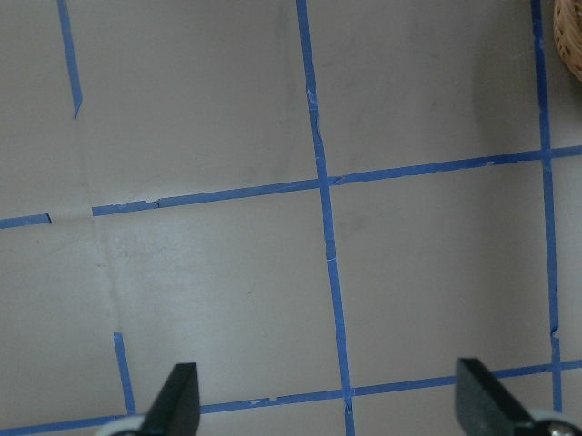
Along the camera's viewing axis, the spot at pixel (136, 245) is 458mm out.
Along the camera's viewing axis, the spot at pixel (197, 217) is 454mm out.
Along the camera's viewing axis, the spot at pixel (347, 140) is 444mm out.
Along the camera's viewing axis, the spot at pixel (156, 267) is 461mm out.
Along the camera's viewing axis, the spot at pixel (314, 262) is 460mm out.
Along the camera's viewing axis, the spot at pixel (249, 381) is 477mm out.
